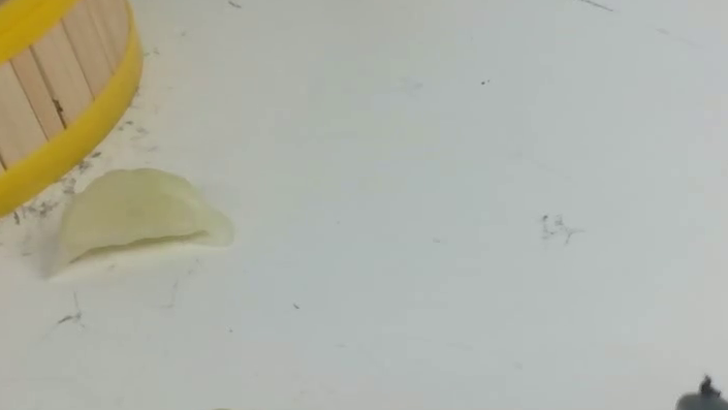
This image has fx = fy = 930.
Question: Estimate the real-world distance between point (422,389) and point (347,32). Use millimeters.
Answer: Around 202 millimeters.

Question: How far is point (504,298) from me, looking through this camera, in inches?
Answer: 11.5 inches, roughly.

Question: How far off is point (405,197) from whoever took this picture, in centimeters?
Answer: It's roughly 33.6 centimeters from the lens.

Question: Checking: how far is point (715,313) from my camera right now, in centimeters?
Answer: Roughly 27.6 centimeters from the viewpoint.

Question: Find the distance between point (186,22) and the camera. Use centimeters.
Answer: Its depth is about 44.8 centimeters.

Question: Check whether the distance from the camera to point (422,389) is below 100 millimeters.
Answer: no

